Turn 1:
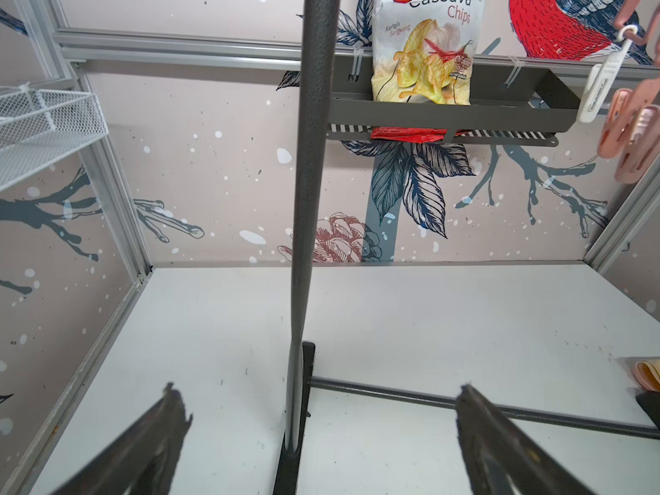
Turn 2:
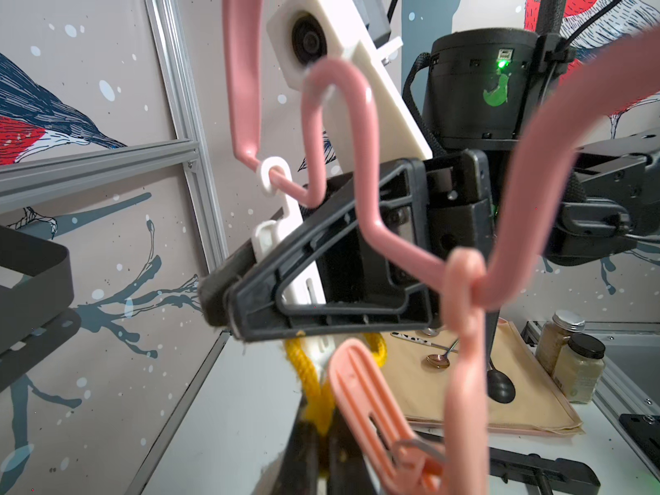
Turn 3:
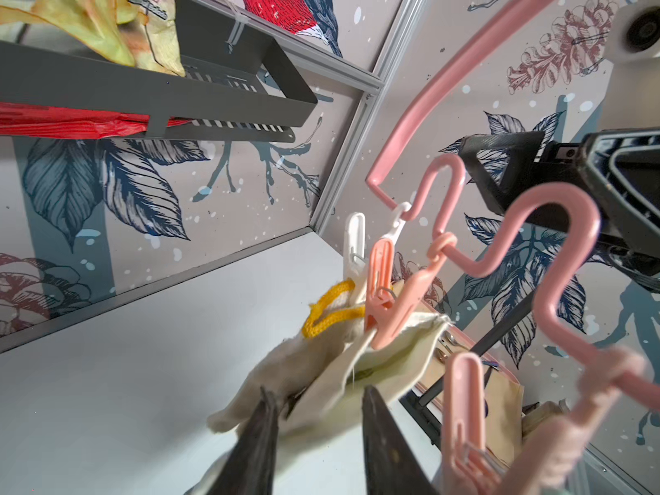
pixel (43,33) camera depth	0.147 metres
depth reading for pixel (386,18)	0.623 metres
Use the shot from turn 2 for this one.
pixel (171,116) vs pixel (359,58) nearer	Pixel (359,58)
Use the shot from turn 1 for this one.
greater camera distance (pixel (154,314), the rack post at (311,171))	Pixel (154,314)
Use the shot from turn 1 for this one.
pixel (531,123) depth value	0.429 metres
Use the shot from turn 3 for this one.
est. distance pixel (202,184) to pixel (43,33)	0.378 metres
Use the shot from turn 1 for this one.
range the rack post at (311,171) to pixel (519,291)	0.703 metres
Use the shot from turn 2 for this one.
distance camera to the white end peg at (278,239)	0.095 metres
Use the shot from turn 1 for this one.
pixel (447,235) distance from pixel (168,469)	0.762 metres
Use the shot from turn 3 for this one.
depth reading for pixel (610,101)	0.200 metres
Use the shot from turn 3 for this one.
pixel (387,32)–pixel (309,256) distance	0.542 metres
